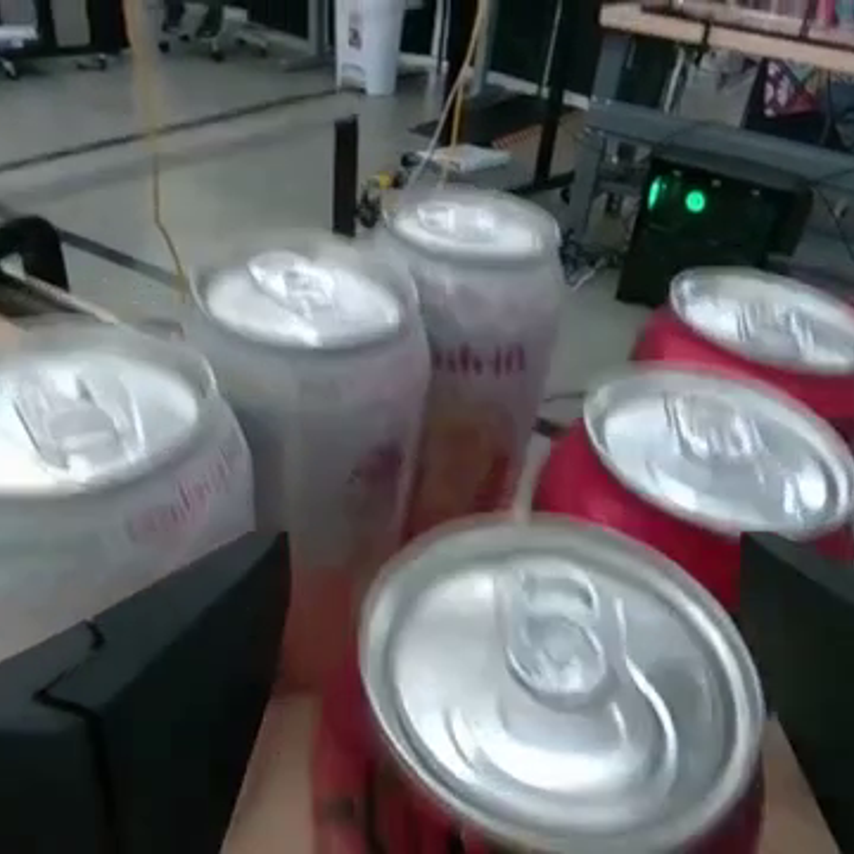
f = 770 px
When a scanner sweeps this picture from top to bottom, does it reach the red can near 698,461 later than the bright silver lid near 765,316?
Yes
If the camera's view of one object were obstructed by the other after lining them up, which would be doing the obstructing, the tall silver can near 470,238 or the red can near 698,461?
The red can
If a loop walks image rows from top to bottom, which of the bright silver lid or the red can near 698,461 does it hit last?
The red can
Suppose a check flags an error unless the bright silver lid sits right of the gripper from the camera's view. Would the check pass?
Yes
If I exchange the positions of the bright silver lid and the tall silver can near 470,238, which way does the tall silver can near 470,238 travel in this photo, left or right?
Right
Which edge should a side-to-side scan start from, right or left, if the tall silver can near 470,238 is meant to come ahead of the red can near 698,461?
Left
